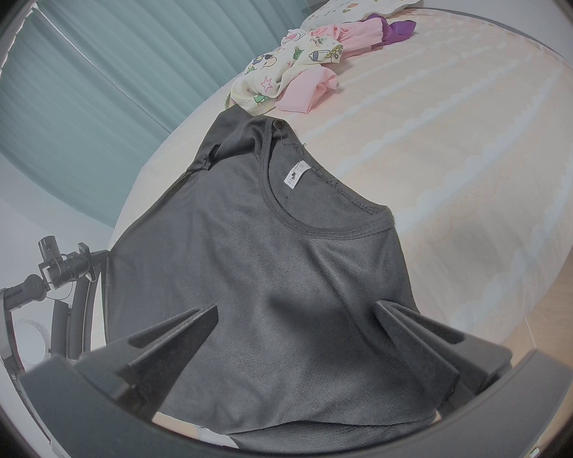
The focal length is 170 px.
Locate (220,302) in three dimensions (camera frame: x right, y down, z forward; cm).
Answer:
(-6.4, 7.2, 15.7)

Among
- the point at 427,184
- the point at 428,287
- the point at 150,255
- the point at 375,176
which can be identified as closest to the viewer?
the point at 428,287

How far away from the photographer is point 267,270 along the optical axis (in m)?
0.15

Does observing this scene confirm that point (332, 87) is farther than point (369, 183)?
Yes

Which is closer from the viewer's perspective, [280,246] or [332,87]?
[280,246]

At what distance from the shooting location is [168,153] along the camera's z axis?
24.98 inches

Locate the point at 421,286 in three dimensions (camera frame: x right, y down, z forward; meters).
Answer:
(0.084, 0.037, 0.088)

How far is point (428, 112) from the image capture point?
126 mm

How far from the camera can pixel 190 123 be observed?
70.4cm

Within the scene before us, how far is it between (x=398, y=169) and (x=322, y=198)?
0.235ft

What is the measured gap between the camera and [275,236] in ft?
0.52

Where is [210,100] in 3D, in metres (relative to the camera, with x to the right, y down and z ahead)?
(-0.425, -0.703, 0.763)

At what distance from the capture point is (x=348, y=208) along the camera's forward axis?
0.439ft

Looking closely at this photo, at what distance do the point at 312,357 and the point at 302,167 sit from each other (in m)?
0.17

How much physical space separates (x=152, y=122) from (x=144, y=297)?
1657mm

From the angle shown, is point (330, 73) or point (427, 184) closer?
point (427, 184)

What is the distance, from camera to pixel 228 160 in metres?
0.26

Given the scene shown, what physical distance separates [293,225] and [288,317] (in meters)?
0.08

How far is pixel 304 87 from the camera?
20.9 centimetres

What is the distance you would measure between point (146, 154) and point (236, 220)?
1868 mm

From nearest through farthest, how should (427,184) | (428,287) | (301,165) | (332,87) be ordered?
(428,287), (427,184), (301,165), (332,87)

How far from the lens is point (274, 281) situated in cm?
14.0

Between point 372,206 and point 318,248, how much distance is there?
5.3 centimetres
